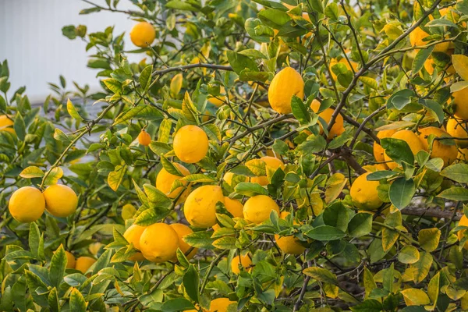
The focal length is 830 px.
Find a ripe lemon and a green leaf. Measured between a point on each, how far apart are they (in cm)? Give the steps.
Ripe lemon: at (285, 90), depth ≈ 146.0 cm
Green leaf: at (325, 233), depth ≈ 134.5 cm
Difference across the image ≈ 24.7 cm
Depth difference = 146.0 - 134.5 = 11.5 cm
Total distance = sqrt(difference across the image^2 + depth difference^2) = sqrt(24.7^2 + 11.5^2) = 27.2 cm
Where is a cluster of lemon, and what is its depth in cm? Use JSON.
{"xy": [41, 202], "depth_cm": 166.1}
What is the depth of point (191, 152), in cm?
141.5
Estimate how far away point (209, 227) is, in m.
1.49
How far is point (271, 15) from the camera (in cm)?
147.8
